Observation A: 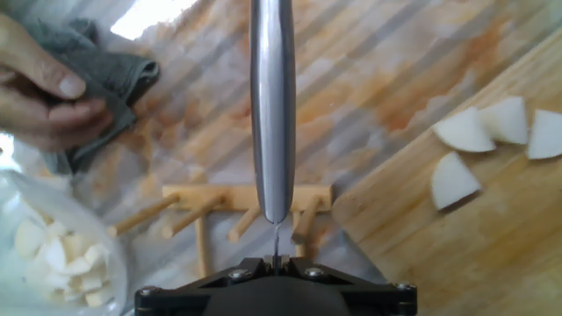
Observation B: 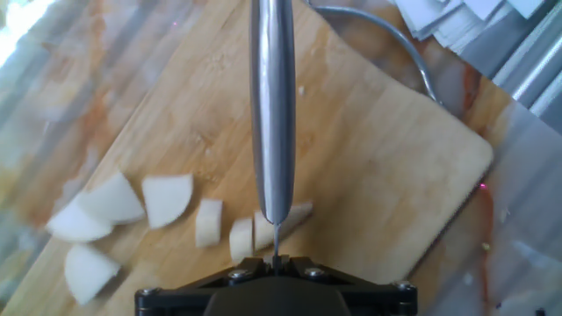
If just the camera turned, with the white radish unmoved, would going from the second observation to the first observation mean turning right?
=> no
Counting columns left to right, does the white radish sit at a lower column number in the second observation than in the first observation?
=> yes
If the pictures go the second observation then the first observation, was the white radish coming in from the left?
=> yes
